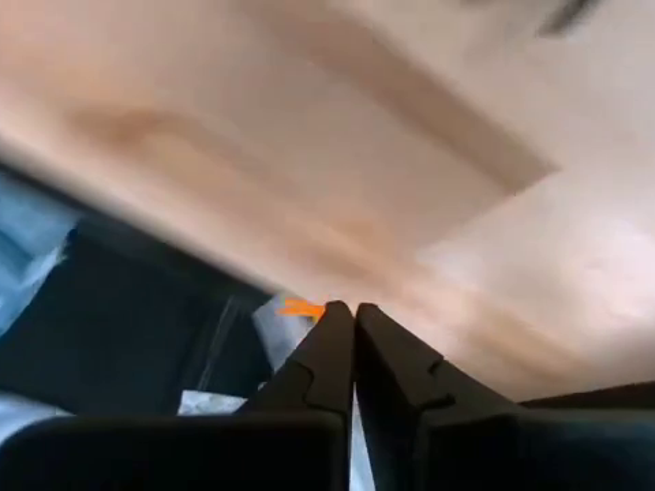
Out of the surface at (350, 34) and the surface at (264, 222), which is closer in?
The surface at (350, 34)
Out of the surface at (521, 379) and the surface at (486, 180), which is closer in?
The surface at (486, 180)
Out of the surface at (365, 393) and the surface at (635, 34), which is closer in?
The surface at (635, 34)
Is distance camera to the surface at (569, 30) smaller than 120 mm? True or false?
True
Give the 3D distance separating the surface at (486, 180) and the surface at (350, 34). In millimetres, please.
About 39 mm
